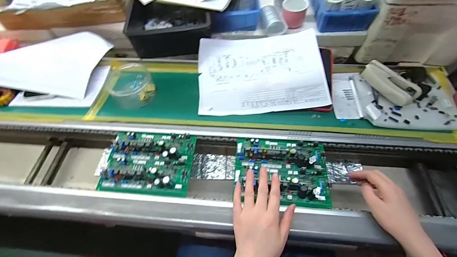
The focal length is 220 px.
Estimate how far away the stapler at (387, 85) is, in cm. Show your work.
Edge pixels: (365, 66), (418, 98)
Physical size: about 13.5 cm
Size in pixels = sqrt((418 - 365)^2 + (98 - 66)^2) = 62 px
Depth = focal length * physical size / size in pixels = 220 * 13.5 / 62 = 47.9 cm
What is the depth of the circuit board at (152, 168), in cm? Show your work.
Edge pixels: (101, 159), (192, 166)
Physical size: about 18.3 cm
Size in pixels = sqrt((192 - 101)^2 + (166 - 159)^2) = 91 px
Depth = focal length * physical size / size in pixels = 220 * 18.3 / 91 = 44.2 cm
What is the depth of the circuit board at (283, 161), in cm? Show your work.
Edge pixels: (234, 170), (328, 177)
Physical size: about 18.1 cm
Size in pixels = sqrt((328 - 234)^2 + (177 - 170)^2) = 94 px
Depth = focal length * physical size / size in pixels = 220 * 18.1 / 94 = 42.4 cm
